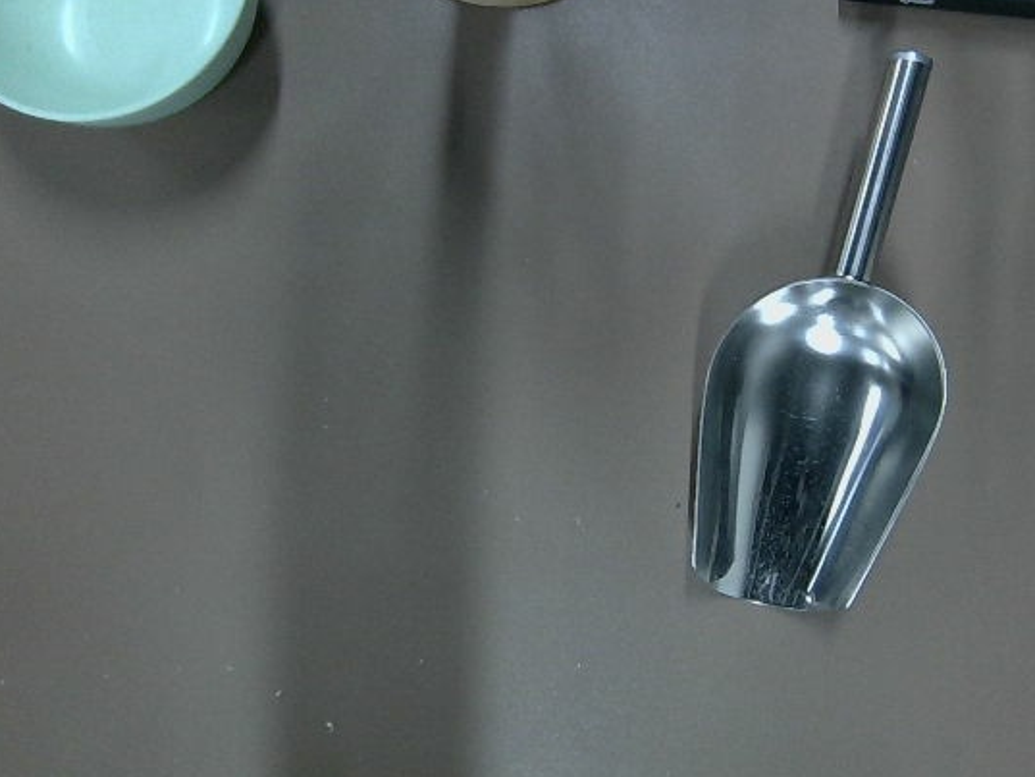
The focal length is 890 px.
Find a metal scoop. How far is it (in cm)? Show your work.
Pixel: (825, 394)
Edge pixels: (766, 297), (943, 382)
Size in the image = √((943 - 766)² + (382 - 297)²) = 196 px
Real size ≈ 8.0 cm
Distance = focal length × real size / size in the image = 890 × 8.0 / 196 = 36.3 cm
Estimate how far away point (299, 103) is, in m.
0.410
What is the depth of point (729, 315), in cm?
40.7
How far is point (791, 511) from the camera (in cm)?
38.0
